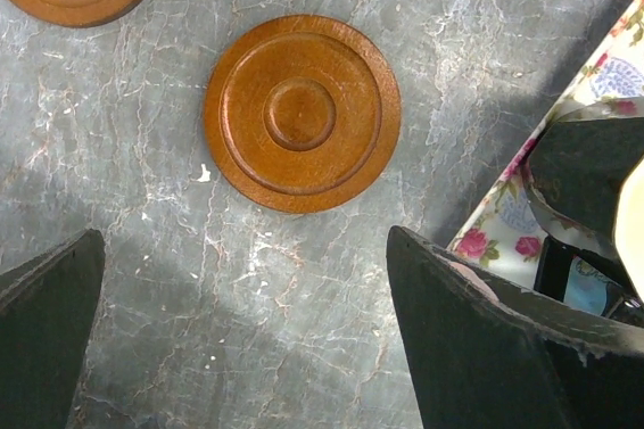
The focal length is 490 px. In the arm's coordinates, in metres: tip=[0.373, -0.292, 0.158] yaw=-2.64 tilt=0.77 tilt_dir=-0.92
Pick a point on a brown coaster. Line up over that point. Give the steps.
Brown coaster: at (303, 102)
Going straight down, the gripper lands at: (277, 182)
Error right in the picture ≈ 0.014 m
Error up in the picture ≈ 0.045 m
Picture right, in the arm's axes = (cos(yaw), sin(yaw)) = (cos(-2.64), sin(-2.64)) = (-0.877, -0.481)
Picture up, in the arm's axes = (-sin(yaw), cos(yaw)) = (0.481, -0.877)
Move = error right × picture right + error up × picture up = 0.014 × (-0.877, -0.481) + 0.045 × (0.481, -0.877) = (0.009, -0.046) m
New position = tip + move = (0.373, -0.292) + (0.009, -0.046) = (0.382, -0.338) m
Distance to move = √(0.009² + (-0.046)²) = 0.047 m
Lined up before moving (within 0.02 m)? 0.047 ≥ 0.02, so no
